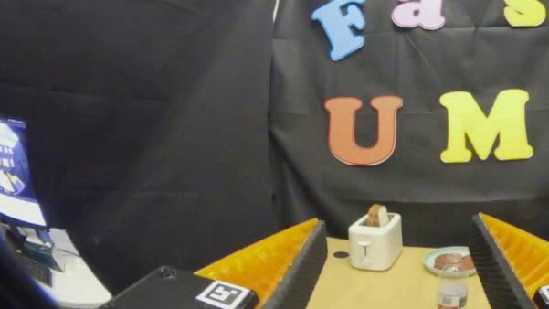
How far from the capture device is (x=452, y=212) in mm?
699

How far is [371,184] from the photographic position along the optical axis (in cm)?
83.0

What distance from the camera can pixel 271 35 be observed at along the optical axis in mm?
921

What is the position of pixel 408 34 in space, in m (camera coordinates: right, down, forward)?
(0.346, -0.374, 0.686)

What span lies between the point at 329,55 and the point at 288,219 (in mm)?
653

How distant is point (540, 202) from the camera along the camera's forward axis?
547 millimetres

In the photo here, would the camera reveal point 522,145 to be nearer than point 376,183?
Yes

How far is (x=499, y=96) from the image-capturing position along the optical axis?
0.57 m

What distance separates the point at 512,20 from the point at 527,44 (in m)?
0.09

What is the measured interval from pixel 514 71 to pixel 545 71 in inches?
3.49

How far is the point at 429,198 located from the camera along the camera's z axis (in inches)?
28.81

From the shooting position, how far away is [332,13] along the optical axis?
30.89 inches

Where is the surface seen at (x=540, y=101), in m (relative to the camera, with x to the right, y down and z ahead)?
(0.640, -0.133, 0.508)

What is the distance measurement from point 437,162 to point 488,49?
0.38 meters

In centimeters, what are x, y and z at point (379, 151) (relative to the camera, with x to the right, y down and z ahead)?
(29.2, -0.8, 80.3)

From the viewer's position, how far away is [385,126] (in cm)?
77.1

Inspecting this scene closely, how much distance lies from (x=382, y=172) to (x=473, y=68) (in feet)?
1.37

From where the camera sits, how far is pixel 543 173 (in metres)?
0.53

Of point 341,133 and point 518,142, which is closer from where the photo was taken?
point 518,142

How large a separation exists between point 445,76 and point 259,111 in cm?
59.3

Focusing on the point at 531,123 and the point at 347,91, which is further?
the point at 347,91
